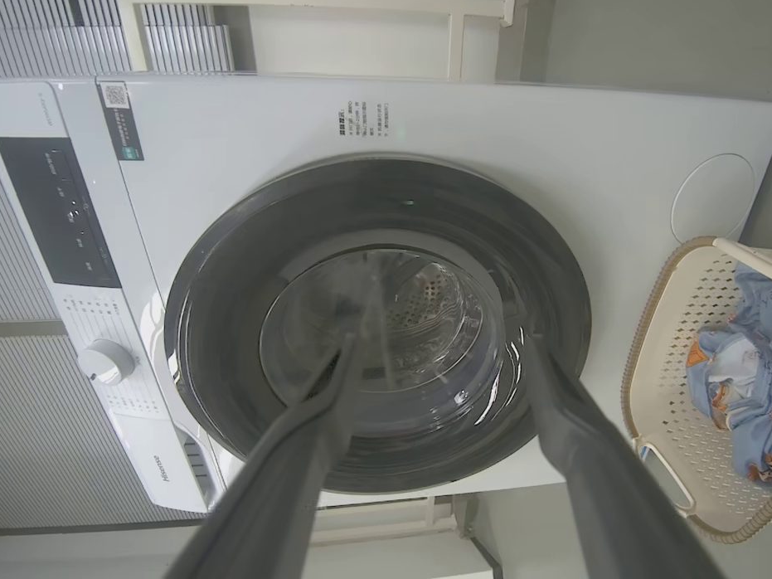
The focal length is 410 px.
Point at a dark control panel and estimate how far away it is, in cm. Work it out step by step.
Pixel: (56, 213)
Edges: (31, 138), (89, 285)
Span in pixels = √((89 - 31)² + (285 - 138)²) = 158 px
True span ≈ 14.7 cm
Distance = focal length · true span / span in pixels = 410 · 14.7 / 158 = 38.1 cm
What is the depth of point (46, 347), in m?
1.22
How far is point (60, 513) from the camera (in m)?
1.52
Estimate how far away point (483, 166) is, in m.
0.40
